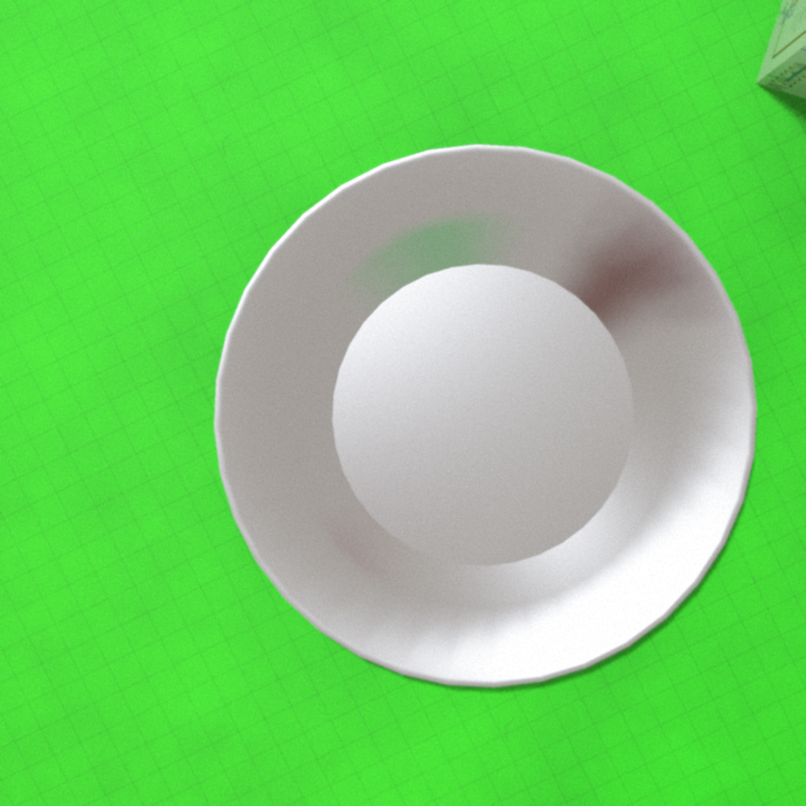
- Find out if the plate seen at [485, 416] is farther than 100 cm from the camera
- no
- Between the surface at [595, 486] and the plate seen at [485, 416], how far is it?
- 5.2 cm
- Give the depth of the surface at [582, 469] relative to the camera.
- 65.3 cm
